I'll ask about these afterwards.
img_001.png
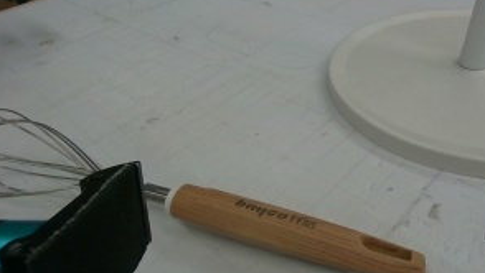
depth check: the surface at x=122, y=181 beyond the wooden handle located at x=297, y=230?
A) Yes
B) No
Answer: B
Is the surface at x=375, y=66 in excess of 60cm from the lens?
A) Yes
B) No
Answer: B
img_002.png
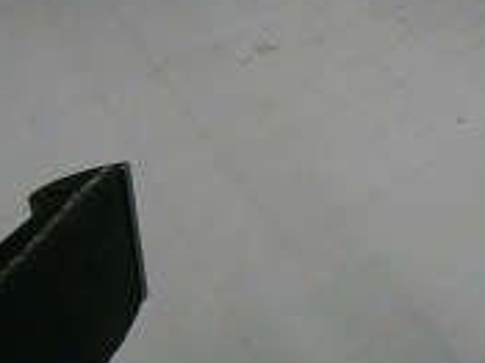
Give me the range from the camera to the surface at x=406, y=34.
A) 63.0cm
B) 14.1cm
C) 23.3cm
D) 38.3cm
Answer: C
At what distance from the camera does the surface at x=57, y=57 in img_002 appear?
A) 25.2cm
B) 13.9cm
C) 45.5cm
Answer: A
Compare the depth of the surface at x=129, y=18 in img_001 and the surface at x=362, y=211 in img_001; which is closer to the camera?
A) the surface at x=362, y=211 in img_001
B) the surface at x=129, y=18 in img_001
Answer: A
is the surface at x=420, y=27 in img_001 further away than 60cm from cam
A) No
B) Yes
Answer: A
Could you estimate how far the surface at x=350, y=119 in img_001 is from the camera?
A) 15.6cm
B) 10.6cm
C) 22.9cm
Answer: C
